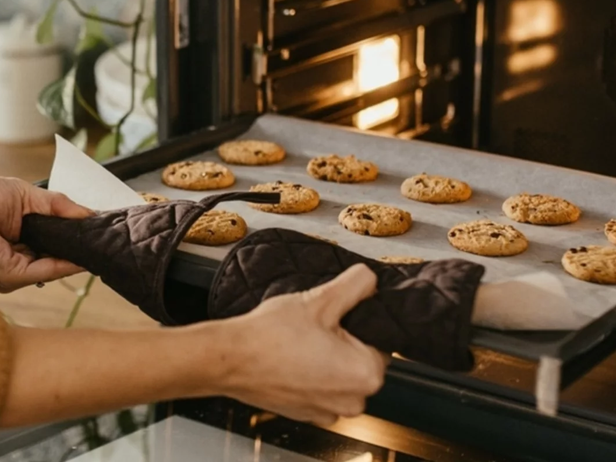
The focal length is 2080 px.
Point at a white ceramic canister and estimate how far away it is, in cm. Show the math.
Position in the image: (18, 81)
Opposite edges: (17, 16), (18, 142)
Span in pixels = √((18 − 17)² + (142 − 16)²) = 126 px
True span ≈ 14.8 cm
Distance = focal length × true span / span in pixels = 2080 × 14.8 / 126 = 244.3 cm
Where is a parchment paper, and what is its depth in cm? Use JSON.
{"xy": [493, 182], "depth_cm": 171.6}
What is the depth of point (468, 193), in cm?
169.5
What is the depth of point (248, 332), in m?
1.326
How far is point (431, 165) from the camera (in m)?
1.747
